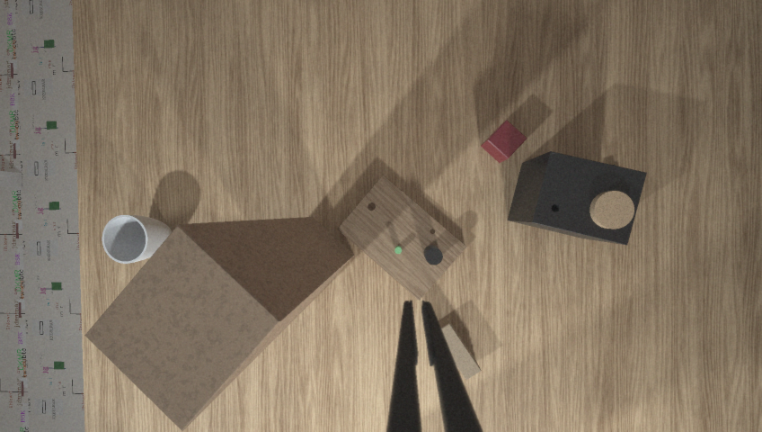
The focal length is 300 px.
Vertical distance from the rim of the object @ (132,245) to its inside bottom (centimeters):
5.5 centimetres
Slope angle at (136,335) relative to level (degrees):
0 degrees
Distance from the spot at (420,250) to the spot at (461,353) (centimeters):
14.1 centimetres
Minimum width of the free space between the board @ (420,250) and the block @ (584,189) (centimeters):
6.6 centimetres
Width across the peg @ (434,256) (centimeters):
2.2 centimetres
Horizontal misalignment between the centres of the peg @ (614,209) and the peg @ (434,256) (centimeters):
19.3 centimetres
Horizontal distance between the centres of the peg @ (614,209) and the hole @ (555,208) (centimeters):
5.6 centimetres
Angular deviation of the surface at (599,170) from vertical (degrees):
90 degrees
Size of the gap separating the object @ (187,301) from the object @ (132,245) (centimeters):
14.6 centimetres
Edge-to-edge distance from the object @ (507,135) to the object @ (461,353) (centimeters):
22.3 centimetres
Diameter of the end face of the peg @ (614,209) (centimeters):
4.0 centimetres
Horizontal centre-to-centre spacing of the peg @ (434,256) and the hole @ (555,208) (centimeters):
14.2 centimetres
